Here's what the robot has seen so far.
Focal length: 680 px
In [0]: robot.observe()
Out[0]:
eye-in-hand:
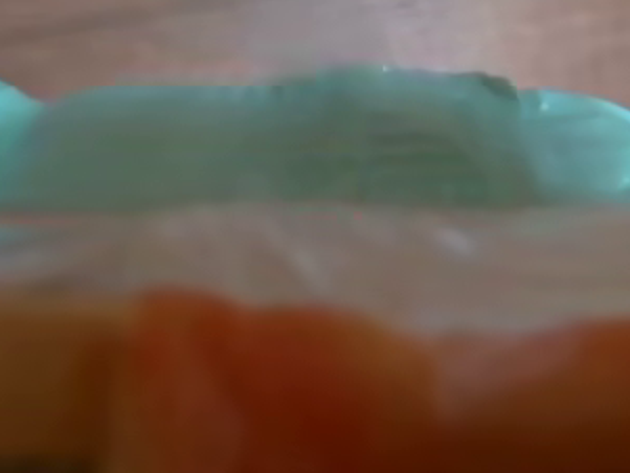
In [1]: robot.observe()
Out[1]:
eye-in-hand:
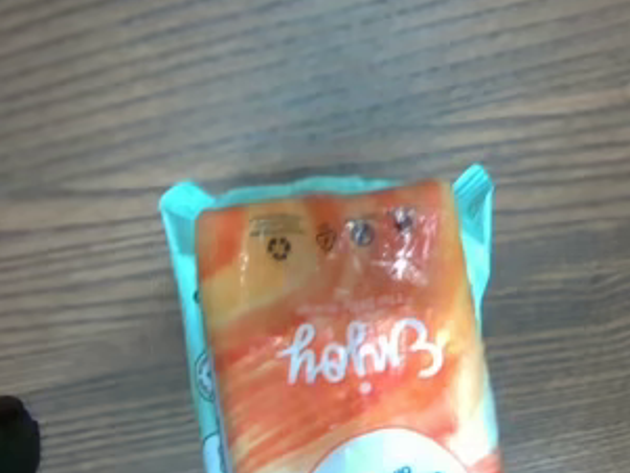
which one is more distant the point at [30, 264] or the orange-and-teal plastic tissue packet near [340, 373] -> the point at [30, 264]
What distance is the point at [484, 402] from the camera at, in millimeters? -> 136 mm
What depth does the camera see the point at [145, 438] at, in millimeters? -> 268 mm
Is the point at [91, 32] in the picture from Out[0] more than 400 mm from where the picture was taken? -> no
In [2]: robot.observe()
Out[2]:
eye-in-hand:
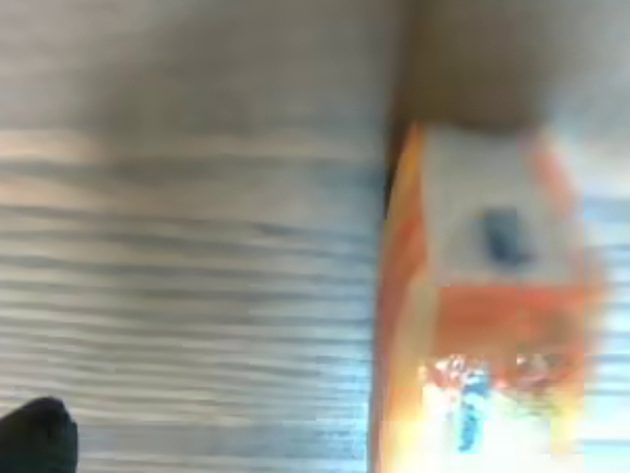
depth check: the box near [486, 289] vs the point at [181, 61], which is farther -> the point at [181, 61]
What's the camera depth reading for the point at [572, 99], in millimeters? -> 112 mm
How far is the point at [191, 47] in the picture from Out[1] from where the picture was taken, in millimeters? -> 257 mm
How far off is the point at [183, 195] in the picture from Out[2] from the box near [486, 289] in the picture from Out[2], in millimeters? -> 76 mm
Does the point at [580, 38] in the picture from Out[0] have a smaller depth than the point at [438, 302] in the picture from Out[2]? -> no
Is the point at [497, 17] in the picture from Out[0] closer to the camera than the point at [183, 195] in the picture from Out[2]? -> no
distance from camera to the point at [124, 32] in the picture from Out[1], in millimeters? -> 257 mm
